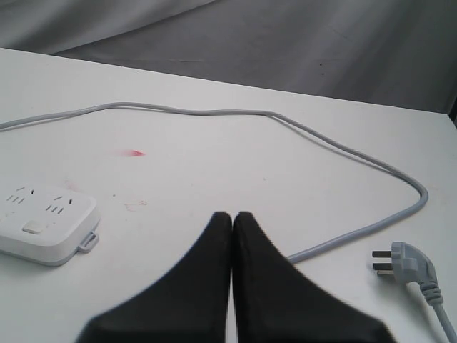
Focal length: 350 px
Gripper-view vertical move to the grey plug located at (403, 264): Down.
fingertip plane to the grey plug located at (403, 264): 147 millimeters.
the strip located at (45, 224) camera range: 317 millimeters.
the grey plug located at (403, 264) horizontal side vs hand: Right.
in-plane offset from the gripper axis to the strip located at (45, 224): Left by 162 millimeters, then down by 92 millimeters.
